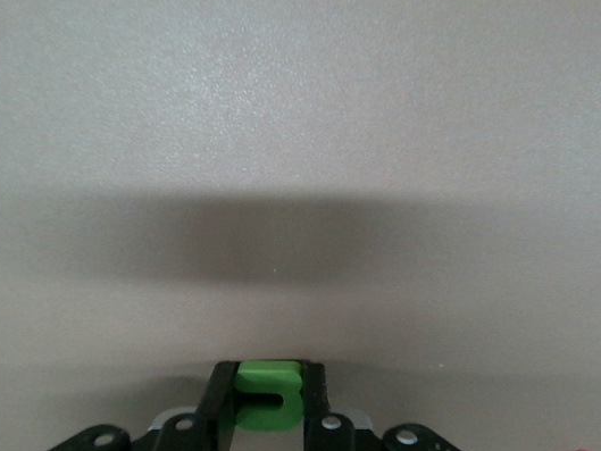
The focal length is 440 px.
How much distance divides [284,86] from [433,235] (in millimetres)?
73

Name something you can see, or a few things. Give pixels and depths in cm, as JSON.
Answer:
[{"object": "green letter", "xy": [268, 393], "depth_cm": 15.4}]

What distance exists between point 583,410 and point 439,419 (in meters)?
0.058

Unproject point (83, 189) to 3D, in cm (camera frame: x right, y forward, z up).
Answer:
(-7.2, 14.4, 1.2)

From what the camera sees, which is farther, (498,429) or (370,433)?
(498,429)

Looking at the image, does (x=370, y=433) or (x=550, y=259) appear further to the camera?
(x=550, y=259)

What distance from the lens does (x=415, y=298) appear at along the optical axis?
0.159m

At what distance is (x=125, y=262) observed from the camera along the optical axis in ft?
0.486

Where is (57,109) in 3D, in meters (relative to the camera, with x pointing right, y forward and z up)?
(-0.078, 0.139, 0.037)

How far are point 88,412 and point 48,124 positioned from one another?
100 mm

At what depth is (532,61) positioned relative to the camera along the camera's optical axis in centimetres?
15.0

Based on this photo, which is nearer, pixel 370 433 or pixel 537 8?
pixel 370 433

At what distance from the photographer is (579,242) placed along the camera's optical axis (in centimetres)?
16.1

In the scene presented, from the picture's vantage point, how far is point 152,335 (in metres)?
0.152

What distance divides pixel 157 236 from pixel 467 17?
0.127 meters

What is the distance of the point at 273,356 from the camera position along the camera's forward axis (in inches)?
6.21

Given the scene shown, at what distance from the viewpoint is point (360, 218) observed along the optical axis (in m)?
0.154

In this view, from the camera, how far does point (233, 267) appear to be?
0.499ft
